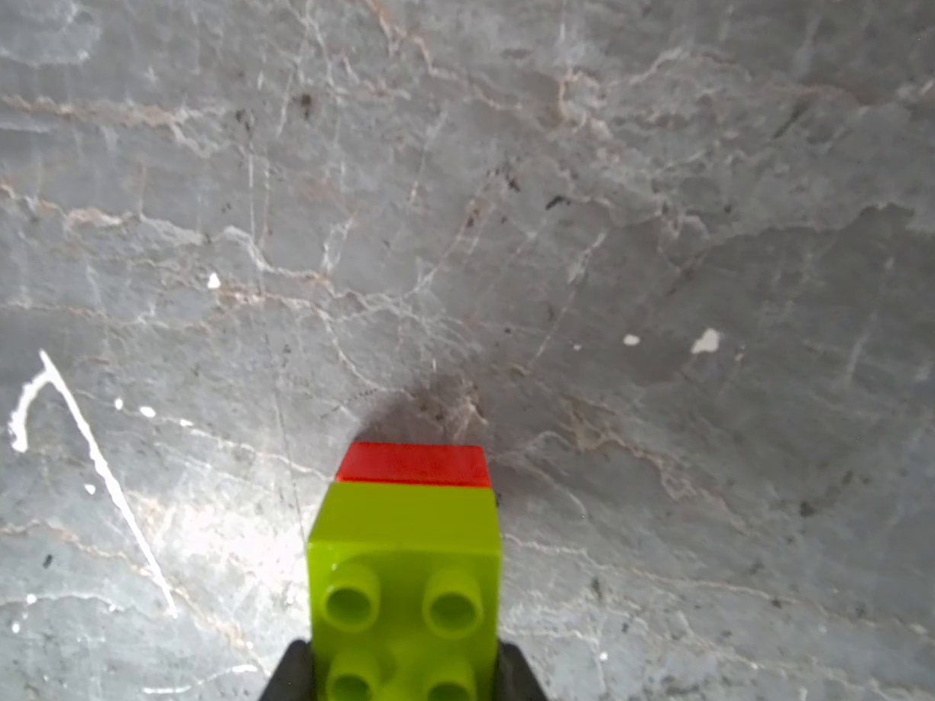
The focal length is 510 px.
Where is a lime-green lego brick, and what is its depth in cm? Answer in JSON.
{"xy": [401, 545], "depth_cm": 8.3}
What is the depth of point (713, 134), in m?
0.107
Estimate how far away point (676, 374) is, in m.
0.115
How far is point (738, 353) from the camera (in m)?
0.114
